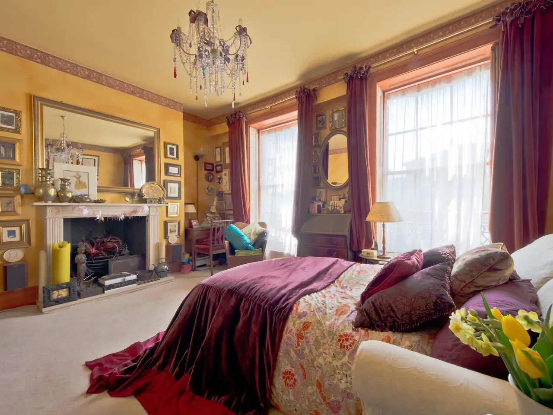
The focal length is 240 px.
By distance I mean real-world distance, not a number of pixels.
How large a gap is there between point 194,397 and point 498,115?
331cm

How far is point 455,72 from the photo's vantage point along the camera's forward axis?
8.79ft

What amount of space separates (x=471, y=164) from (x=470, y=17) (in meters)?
1.50

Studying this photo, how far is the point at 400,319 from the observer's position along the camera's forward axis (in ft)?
3.39

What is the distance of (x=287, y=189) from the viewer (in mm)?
4339

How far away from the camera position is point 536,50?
6.61 ft

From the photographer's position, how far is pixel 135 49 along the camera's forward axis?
3.14m

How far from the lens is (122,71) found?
3.66 metres

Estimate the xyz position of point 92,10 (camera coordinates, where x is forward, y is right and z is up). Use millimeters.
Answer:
(2545, -1835, 1980)

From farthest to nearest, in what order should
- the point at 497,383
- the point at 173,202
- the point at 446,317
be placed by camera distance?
the point at 173,202
the point at 446,317
the point at 497,383

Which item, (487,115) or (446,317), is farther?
(487,115)

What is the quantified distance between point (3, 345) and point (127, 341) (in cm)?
98

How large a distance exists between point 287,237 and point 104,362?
2.90 m

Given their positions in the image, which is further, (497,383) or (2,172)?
(2,172)

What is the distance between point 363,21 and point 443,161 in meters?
1.76

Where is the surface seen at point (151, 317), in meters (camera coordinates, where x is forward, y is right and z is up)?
(2.64, -1.31, -1.16)

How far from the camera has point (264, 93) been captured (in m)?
4.33

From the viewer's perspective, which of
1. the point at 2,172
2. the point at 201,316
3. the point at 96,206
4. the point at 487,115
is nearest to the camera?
the point at 201,316

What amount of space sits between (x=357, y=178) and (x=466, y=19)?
196cm

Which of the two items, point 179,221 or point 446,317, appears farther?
point 179,221

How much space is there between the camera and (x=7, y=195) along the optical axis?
9.78 ft

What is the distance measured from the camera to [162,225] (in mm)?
4428

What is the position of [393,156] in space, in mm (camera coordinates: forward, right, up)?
(3103, 1525, 664)
